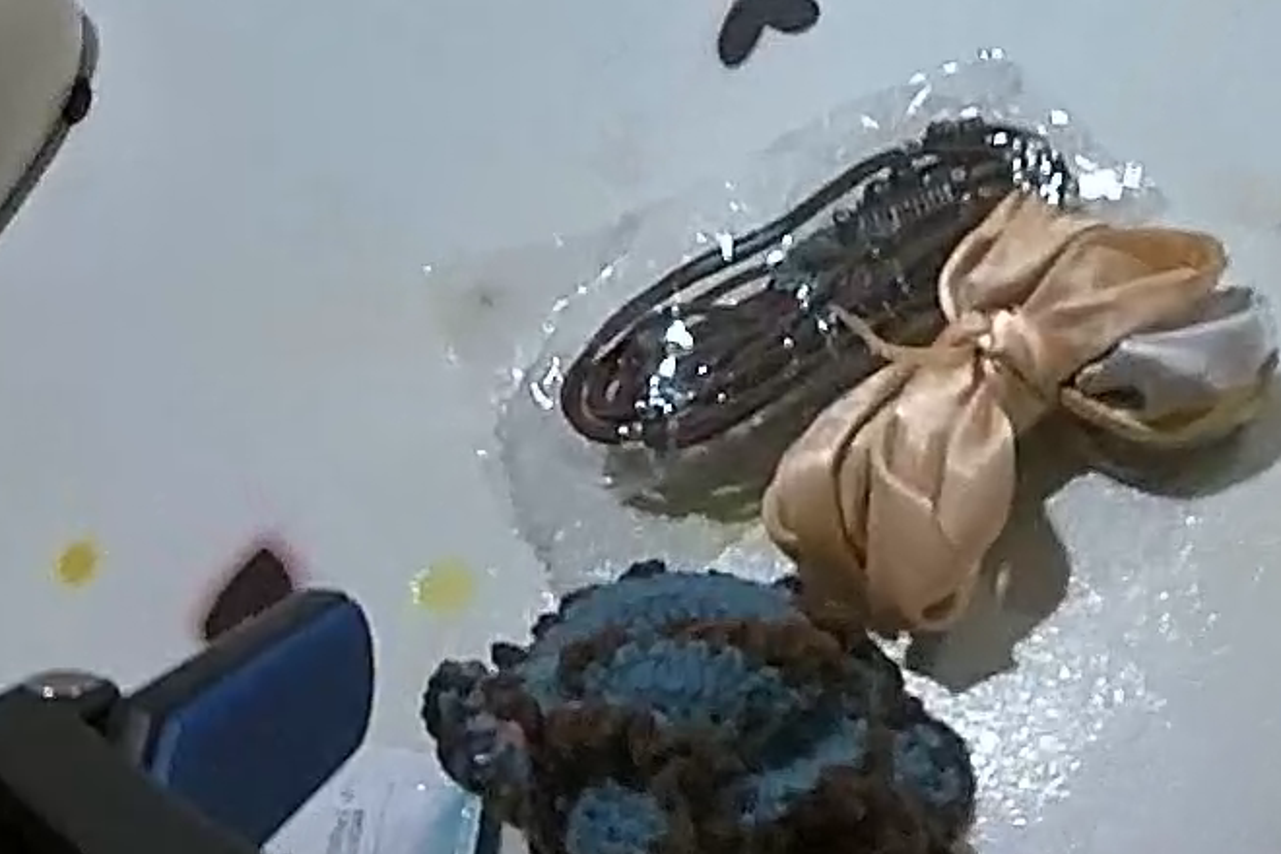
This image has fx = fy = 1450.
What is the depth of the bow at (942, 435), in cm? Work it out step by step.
Real size: about 10.2 cm
Endpoints: (779, 547), (1220, 246)
Apparent size = sqrt((1220 - 779)^2 + (547 - 246)^2) = 534 px
Depth = focal length * real size / apparent size = 1450 * 10.2 / 534 = 27.7 cm
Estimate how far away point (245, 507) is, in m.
0.332
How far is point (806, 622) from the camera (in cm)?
22.1
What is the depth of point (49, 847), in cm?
6.9
